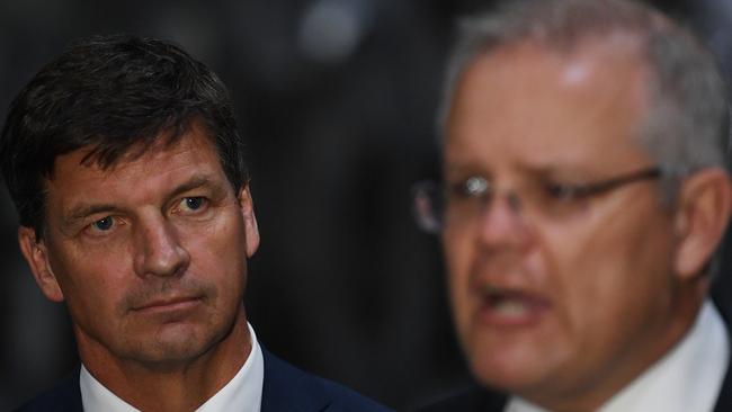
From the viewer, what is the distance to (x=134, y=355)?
7.89 m

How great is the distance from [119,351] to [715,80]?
286 cm

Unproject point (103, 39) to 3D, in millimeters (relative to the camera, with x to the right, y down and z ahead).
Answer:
(-708, -447, 8250)

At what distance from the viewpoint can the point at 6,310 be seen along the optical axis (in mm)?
17391

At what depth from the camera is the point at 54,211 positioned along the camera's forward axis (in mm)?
8250

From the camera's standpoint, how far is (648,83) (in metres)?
5.45

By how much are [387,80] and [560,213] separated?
12.3 metres

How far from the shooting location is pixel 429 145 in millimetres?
17344

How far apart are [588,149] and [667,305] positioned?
1.12 feet

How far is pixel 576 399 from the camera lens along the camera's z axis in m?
5.62

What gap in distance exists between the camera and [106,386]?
8.26 m

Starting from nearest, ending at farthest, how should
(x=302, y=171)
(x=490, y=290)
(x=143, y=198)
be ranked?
1. (x=490, y=290)
2. (x=143, y=198)
3. (x=302, y=171)

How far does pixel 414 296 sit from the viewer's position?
1783 cm

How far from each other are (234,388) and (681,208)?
9.31 ft

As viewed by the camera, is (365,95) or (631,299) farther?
(365,95)

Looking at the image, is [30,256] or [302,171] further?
[302,171]

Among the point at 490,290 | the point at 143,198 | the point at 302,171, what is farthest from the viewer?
the point at 302,171

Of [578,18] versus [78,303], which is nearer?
[578,18]

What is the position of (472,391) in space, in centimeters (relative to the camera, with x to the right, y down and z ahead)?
(24, 41, 678)

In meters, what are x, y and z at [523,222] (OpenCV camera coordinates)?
(0.28, 0.03, 5.42)

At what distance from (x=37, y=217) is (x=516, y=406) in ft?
9.01

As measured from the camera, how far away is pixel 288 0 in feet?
58.6

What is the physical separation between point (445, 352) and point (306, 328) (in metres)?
0.84
